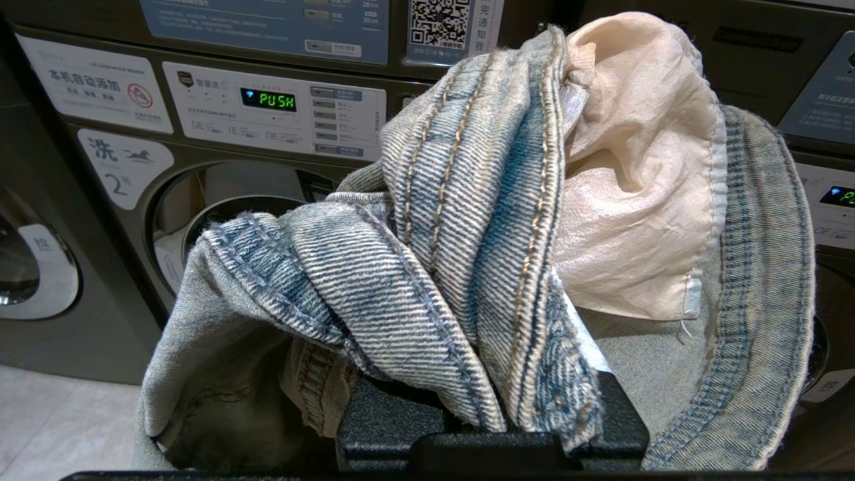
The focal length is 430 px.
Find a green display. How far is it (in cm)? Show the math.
Location: (262, 99)
Edges: (242, 96), (295, 103)
Span in the image = sqrt((295 - 242)^2 + (103 - 96)^2) = 53 px
Physical span: about 6.8 cm
Depth = focal length * physical span / span in the image = 430 * 6.8 / 53 = 55.2 cm
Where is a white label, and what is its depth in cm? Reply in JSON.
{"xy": [129, 159], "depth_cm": 64.2}
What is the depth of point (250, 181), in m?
0.652
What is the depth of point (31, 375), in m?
1.225
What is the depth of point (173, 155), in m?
0.623
